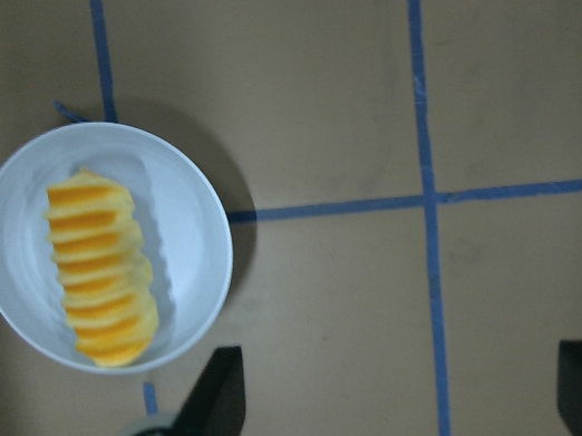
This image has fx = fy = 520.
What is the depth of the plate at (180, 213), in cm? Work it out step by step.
Real size ~ 21.2 cm
Edges: (116, 124), (116, 374)
Apparent size = 374 - 124 = 250 px
Depth = focal length * real size / apparent size = 520 * 21.2 / 250 = 44.1 cm
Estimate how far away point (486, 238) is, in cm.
44.8
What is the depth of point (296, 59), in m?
0.43
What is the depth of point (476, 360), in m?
0.47
